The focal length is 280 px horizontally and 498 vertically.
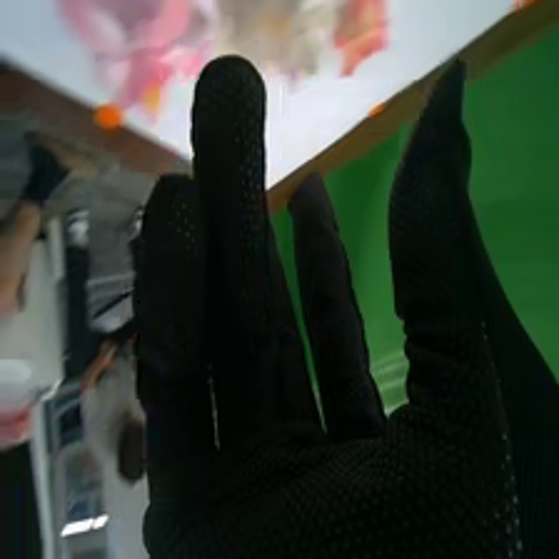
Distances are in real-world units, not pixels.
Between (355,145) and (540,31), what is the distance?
20.2 cm

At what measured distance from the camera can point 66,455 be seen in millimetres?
3760

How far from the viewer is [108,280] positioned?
2.372 metres

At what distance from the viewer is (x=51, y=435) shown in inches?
147.72

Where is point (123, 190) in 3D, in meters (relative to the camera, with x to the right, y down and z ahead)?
(-0.979, -0.301, 1.728)

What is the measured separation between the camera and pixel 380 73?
0.874 ft

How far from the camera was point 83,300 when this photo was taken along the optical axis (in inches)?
71.56

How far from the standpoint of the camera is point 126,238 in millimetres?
2139

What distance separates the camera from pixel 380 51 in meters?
0.244

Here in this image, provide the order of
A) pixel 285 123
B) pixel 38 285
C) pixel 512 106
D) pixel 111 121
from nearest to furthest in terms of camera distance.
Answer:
pixel 111 121 → pixel 285 123 → pixel 512 106 → pixel 38 285

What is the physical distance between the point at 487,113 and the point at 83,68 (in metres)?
0.438

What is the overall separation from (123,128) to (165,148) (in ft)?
0.122

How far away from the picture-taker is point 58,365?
70.60 inches

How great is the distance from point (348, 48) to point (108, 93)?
17.9 centimetres

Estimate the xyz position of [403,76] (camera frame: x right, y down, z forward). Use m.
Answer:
(0.122, -0.114, 0.283)

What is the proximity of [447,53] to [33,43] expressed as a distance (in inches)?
12.97

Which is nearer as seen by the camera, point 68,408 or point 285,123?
point 285,123

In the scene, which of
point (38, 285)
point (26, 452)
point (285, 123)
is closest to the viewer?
point (285, 123)

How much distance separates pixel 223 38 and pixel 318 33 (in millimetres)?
71

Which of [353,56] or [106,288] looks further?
[106,288]

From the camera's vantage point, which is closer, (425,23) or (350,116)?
(425,23)

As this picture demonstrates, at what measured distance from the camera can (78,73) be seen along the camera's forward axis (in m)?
0.172

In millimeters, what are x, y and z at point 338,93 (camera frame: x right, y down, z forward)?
(54, -100, 271)
